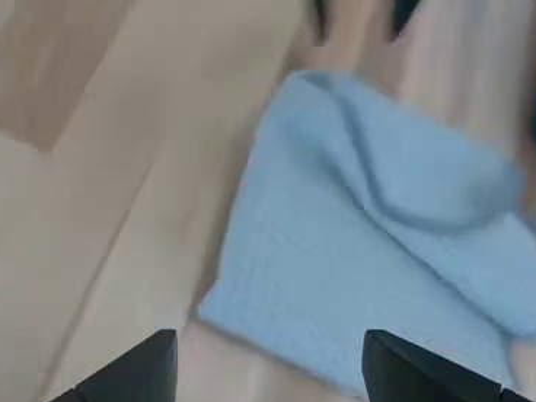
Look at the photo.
[request] What lateral offset separates the towel at <380, 241> from the gripper's fingertips?
[reply] 7.7cm right
[request] Still short of the towel at <380, 241> after the jaws advance 34cm straight ahead? (Y/N)
[reply] N
